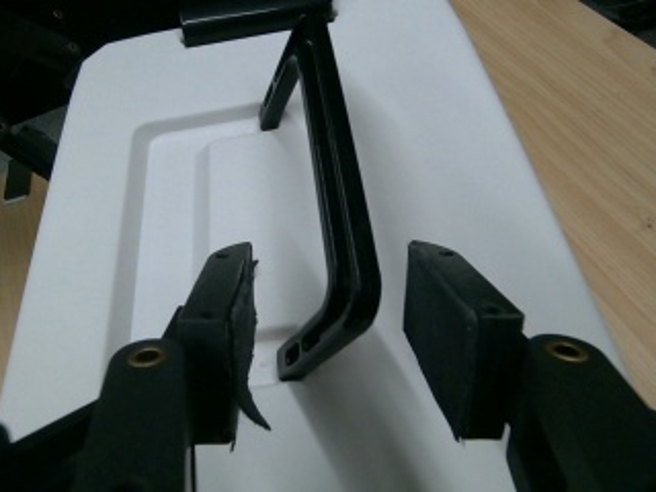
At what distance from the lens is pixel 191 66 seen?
21.8 cm

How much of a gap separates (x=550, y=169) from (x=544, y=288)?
0.221 meters

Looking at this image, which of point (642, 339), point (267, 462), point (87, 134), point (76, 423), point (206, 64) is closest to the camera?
point (76, 423)

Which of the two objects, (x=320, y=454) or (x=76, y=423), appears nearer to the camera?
(x=76, y=423)

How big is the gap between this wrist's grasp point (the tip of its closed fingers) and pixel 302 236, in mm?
52

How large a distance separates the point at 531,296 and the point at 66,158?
0.191m

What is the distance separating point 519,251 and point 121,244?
0.142m

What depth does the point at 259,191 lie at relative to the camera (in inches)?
6.94

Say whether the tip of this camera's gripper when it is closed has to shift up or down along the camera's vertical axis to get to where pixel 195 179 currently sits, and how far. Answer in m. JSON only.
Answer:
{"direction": "up", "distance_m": 0.035}

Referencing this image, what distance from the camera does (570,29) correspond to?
391mm

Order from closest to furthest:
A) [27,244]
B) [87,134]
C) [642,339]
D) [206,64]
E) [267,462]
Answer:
[267,462] < [87,134] < [206,64] < [642,339] < [27,244]

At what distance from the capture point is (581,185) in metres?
0.314

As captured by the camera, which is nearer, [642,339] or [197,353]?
[197,353]

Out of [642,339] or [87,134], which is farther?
[642,339]

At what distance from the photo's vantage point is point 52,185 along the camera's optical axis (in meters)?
0.181

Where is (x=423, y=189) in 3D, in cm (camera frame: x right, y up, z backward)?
(3.4, 2.1, -16.7)

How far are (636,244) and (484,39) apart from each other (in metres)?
0.213

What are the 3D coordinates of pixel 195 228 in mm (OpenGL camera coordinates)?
(-53, 7, -173)

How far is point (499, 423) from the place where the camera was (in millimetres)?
74

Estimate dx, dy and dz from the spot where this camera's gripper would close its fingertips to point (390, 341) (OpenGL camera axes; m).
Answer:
(0.017, -0.020, -0.014)

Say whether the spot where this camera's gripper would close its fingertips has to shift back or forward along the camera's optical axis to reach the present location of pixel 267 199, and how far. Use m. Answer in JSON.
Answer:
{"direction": "forward", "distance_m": 0.061}

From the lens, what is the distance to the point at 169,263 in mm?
167

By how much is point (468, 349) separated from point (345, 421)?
0.068 m

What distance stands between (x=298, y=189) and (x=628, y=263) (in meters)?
0.226

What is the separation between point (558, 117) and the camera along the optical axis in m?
0.345

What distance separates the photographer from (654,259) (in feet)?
0.936

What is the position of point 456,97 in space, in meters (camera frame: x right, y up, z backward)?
(0.052, 0.061, -0.188)
